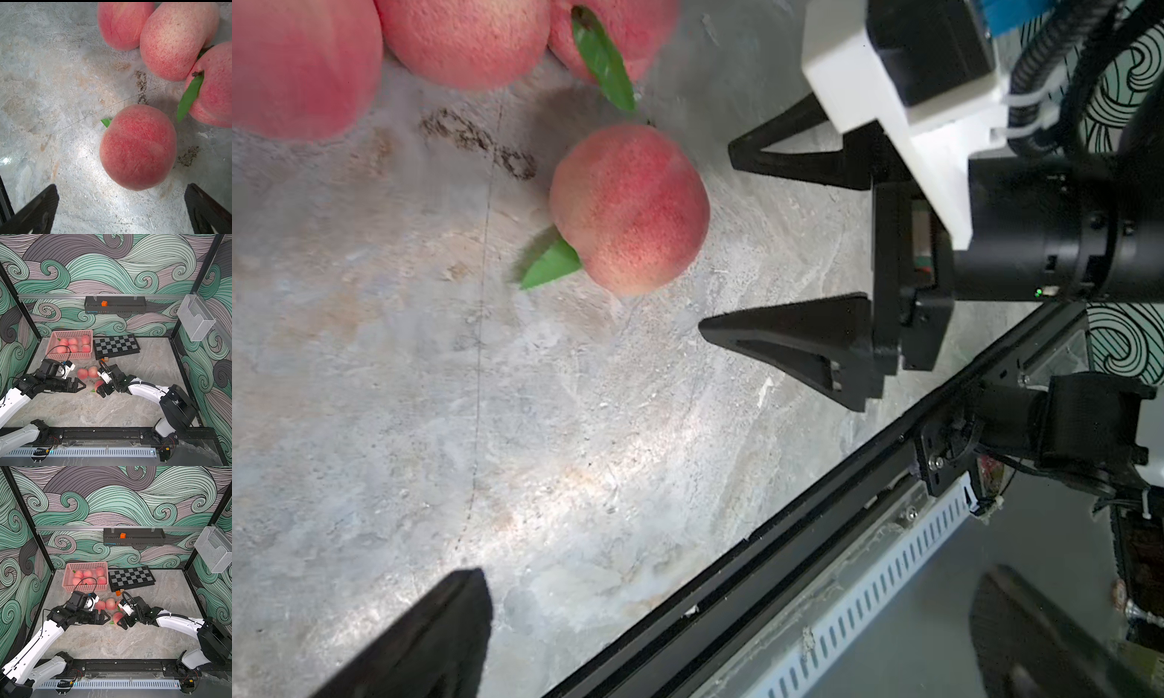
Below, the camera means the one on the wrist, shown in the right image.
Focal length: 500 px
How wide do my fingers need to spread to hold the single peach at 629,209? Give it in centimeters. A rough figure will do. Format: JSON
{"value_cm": 7}
